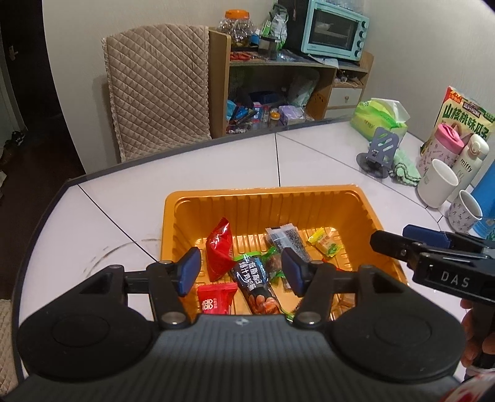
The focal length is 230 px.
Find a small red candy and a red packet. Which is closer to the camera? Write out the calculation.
Small red candy: at (213, 301), depth ≈ 23.1 cm
Red packet: at (219, 250), depth ≈ 26.2 cm
Depths: 23.1 < 26.2
Closer to the camera: small red candy
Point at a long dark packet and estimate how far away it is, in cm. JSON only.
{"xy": [256, 284], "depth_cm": 25.3}
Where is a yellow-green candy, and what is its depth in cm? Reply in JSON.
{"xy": [325, 244], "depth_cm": 31.2}
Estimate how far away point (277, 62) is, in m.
0.833
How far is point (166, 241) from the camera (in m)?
0.235
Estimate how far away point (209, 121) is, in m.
1.079
